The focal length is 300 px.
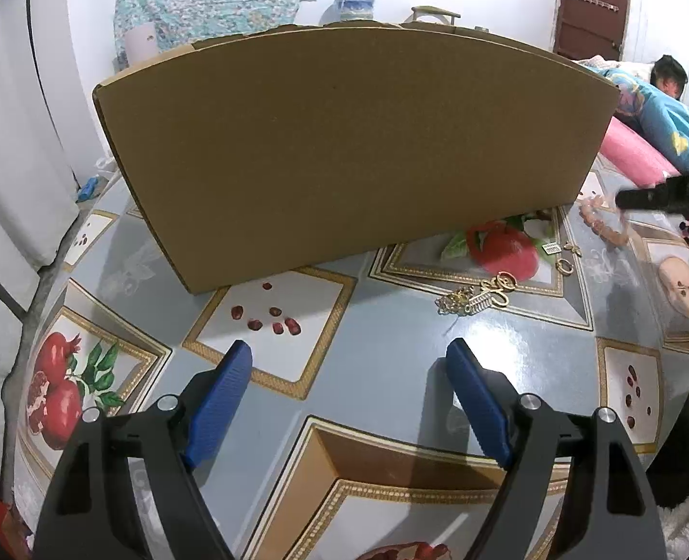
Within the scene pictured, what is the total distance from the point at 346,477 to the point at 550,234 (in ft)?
0.64

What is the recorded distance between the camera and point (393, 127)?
104 millimetres

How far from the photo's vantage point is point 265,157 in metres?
0.10

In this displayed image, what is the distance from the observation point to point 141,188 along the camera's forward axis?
91 mm

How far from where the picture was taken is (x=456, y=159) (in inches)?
4.92

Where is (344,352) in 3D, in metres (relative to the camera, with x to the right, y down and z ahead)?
(0.000, 0.032, 0.127)

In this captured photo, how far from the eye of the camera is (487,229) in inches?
6.82

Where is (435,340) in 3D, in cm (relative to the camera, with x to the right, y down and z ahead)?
(4.2, 2.8, 12.9)

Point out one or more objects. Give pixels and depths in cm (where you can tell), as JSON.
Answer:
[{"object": "pink bead bracelet", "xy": [602, 223]}, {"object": "brown cardboard box", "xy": [348, 149], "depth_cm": 10.7}, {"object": "white wall", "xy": [11, 153]}]

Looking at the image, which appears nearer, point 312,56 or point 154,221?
point 312,56

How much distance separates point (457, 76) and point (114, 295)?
22.0cm

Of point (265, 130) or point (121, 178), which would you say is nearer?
point (265, 130)

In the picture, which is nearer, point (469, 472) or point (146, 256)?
point (469, 472)

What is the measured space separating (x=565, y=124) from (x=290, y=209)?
6.58 inches

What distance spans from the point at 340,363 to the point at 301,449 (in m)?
0.04

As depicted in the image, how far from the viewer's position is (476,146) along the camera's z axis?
12.1 cm

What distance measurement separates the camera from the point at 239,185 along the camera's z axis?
10.5 cm

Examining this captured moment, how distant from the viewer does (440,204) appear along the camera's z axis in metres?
0.15
